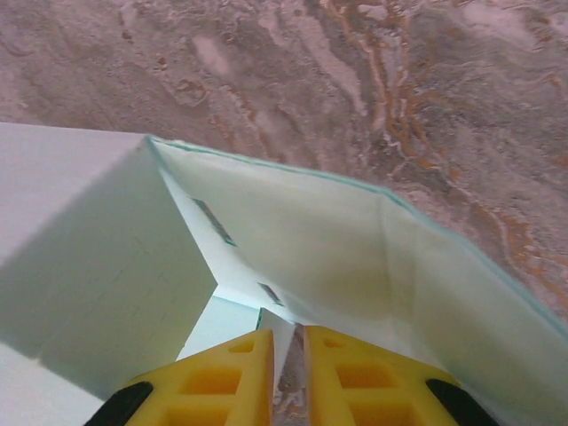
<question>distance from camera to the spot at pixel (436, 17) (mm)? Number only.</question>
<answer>181</answer>
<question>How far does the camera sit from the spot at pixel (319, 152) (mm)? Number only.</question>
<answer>191</answer>
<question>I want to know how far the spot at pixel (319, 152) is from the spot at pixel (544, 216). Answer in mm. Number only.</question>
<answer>113</answer>
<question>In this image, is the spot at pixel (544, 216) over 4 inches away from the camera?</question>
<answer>Yep</answer>
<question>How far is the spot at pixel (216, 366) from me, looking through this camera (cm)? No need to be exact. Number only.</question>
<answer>7</answer>
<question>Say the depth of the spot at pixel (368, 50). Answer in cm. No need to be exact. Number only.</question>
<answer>19</answer>
